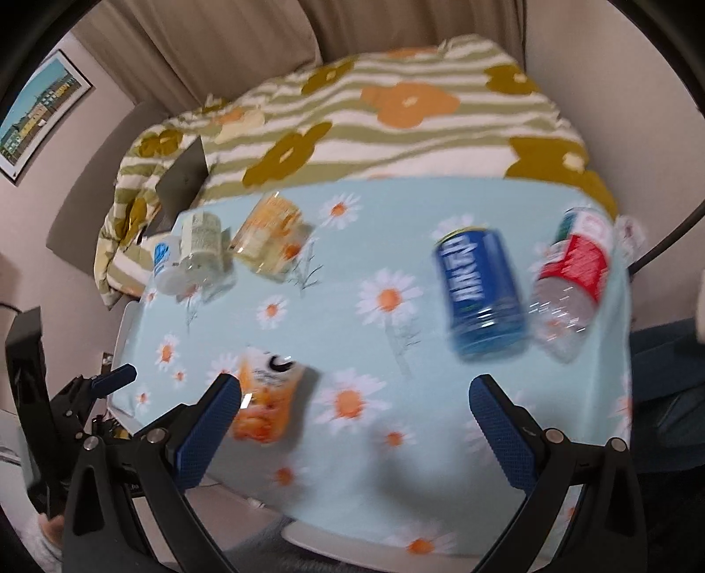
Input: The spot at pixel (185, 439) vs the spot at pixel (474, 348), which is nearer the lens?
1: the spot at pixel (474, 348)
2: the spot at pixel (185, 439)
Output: 2
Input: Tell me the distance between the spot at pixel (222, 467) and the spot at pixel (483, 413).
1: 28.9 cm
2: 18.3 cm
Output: 1
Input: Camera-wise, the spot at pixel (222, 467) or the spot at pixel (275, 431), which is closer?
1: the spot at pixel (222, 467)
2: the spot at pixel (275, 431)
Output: 2
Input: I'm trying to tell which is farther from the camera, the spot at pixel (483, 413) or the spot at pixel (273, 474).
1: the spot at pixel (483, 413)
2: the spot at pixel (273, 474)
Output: 2
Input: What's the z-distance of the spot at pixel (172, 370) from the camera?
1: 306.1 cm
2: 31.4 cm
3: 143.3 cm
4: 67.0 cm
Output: 2
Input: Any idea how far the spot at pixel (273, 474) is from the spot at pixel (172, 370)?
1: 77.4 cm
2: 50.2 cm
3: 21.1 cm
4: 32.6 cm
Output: 3
